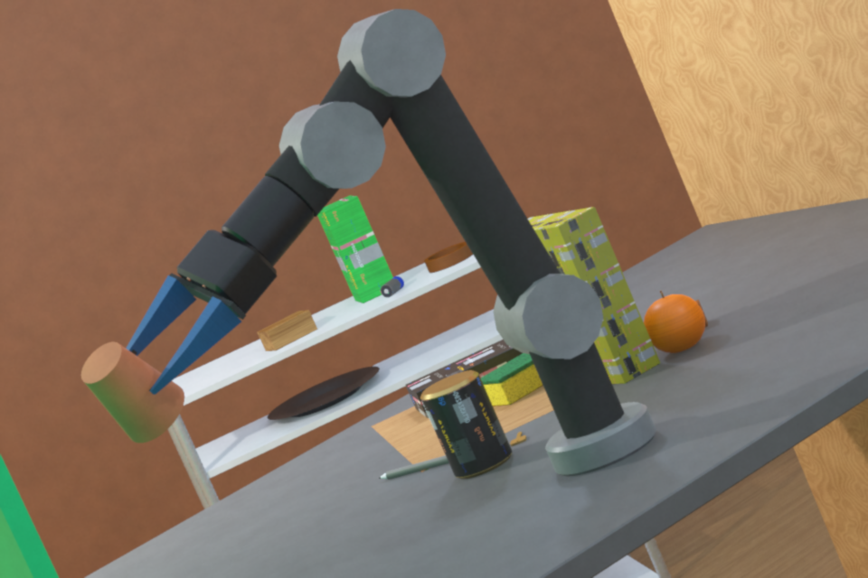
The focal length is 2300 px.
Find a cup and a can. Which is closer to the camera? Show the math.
Cup: pixel (132, 392), depth ~ 235.2 cm
Can: pixel (467, 424), depth ~ 266.4 cm
Depths: 235.2 < 266.4
Closer: cup
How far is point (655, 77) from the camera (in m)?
3.553
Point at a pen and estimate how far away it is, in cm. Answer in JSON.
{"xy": [415, 468], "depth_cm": 282.1}
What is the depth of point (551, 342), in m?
2.463
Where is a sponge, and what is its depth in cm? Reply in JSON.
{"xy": [512, 381], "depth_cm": 296.7}
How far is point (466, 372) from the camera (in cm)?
270.6
